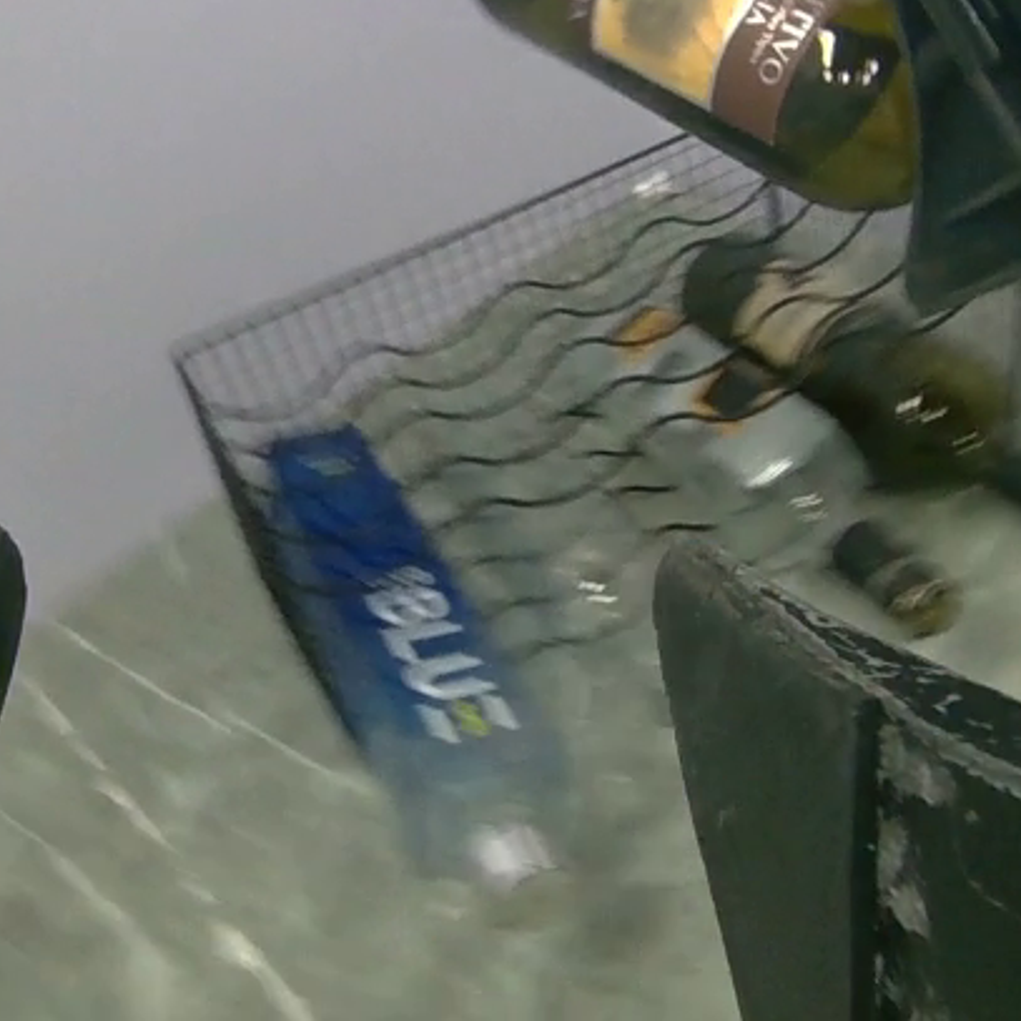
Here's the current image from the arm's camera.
Question: What width must the gripper clear to close on the blue bottle at column 445, row 721? Round it.
Answer: 0.08 m

Question: Measure the straight-line distance from the wine rack at column 415, row 349 to the blue bottle at column 445, row 721. Round it.
Answer: 0.42 m

Question: What's farther from the viewpoint: the blue bottle at column 445, row 721 or the wine rack at column 415, row 349?
Answer: the wine rack

